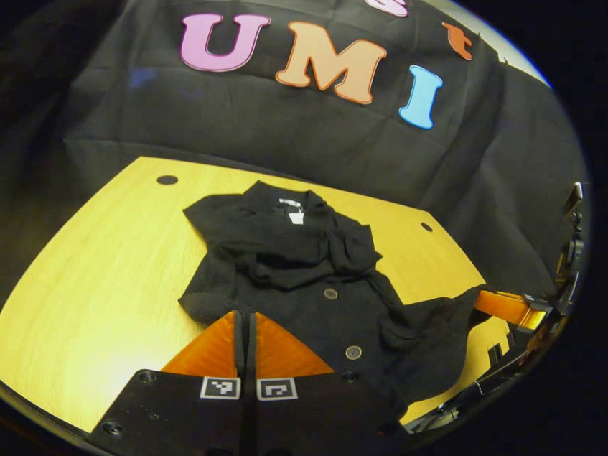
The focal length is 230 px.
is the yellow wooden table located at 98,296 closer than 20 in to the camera Yes.
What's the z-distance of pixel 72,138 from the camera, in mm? 446
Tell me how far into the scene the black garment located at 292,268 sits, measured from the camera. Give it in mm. 318
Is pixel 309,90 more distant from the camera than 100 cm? No.
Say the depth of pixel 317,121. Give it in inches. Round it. 27
